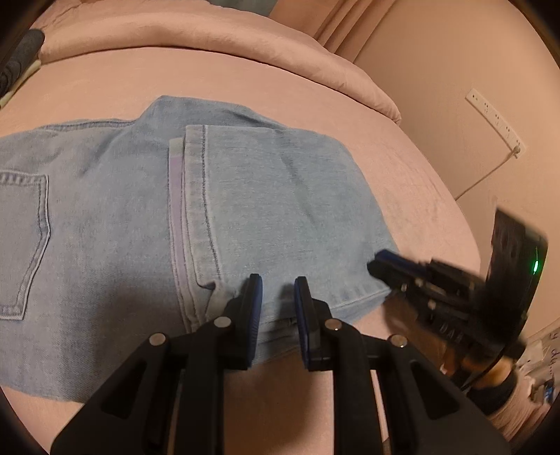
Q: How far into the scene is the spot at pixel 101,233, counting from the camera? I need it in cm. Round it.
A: 9 centimeters
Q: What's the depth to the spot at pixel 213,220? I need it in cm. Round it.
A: 13 centimeters
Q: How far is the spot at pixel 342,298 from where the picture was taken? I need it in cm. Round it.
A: 14 centimeters
